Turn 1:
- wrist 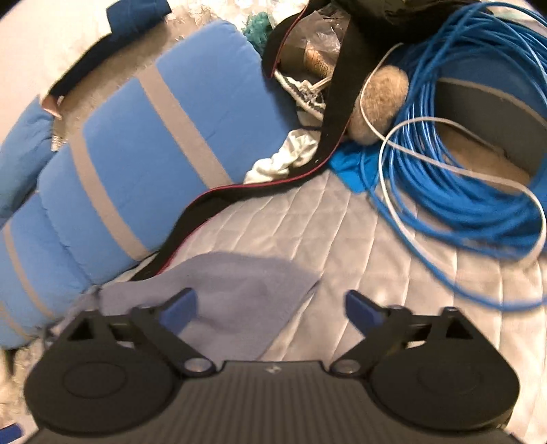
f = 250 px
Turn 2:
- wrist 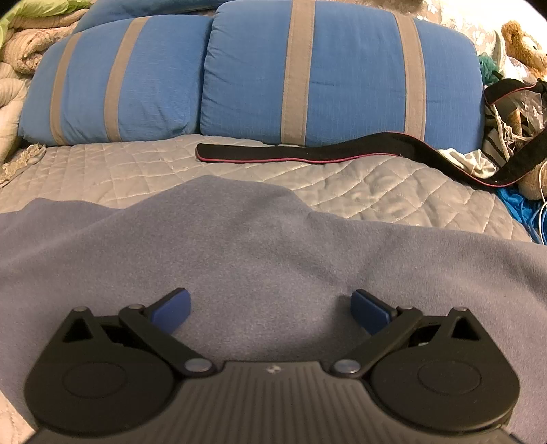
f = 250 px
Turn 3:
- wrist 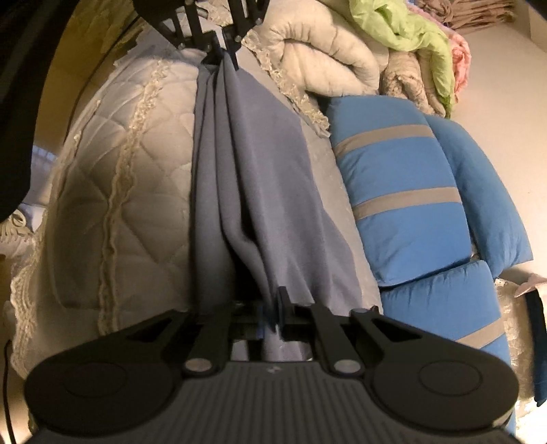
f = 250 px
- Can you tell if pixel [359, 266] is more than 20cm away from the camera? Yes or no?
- Yes
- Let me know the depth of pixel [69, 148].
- Maybe 15.7cm.
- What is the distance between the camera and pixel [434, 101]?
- Approximately 77.3cm.
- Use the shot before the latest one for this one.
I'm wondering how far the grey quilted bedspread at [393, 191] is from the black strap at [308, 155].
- Around 14.8cm.
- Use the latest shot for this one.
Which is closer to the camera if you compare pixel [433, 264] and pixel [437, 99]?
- pixel [433, 264]
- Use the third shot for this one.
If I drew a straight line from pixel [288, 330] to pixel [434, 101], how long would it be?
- About 109.8cm, straight-line.
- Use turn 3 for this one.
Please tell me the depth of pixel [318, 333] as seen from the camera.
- 7.4cm from the camera.
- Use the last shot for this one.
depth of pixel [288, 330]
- Its depth is about 9.2cm.
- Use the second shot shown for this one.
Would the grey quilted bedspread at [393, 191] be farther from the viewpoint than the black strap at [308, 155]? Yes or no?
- No
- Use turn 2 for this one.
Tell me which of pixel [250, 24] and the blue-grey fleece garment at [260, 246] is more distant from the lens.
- Pixel [250, 24] is further.
